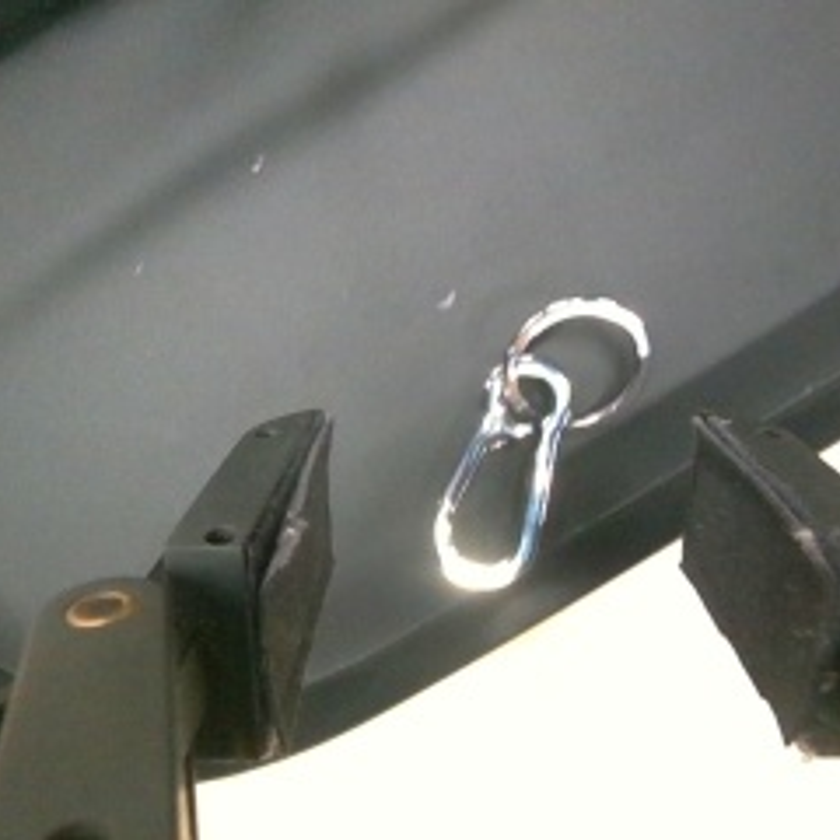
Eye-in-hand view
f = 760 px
Q: Which way should the camera pan to push the shallow black oval plastic tray at (99,229) out of the frame as quickly as possible: left or right?
A: right
Q: Gust hitting the shallow black oval plastic tray at (99,229) on its outward-facing side: would it move left or right in the photo?
A: right
